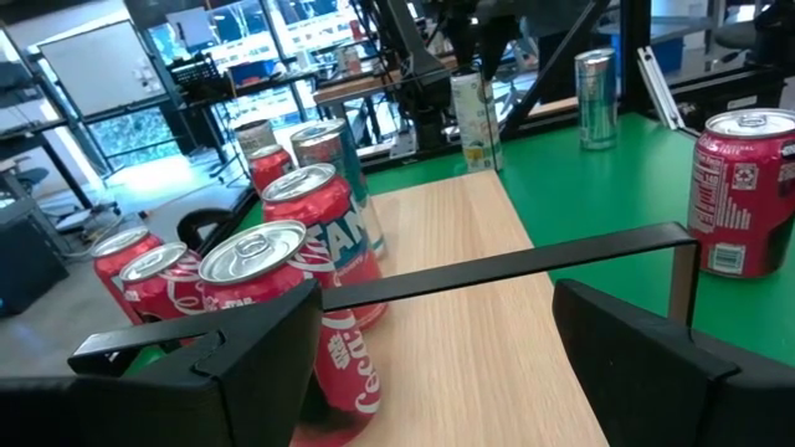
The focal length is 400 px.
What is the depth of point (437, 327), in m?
0.291
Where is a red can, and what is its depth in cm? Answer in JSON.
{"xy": [740, 215], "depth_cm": 29.8}
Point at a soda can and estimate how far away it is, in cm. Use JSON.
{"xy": [131, 242], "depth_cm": 39.3}
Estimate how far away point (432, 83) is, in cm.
68.5
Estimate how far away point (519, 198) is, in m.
0.545
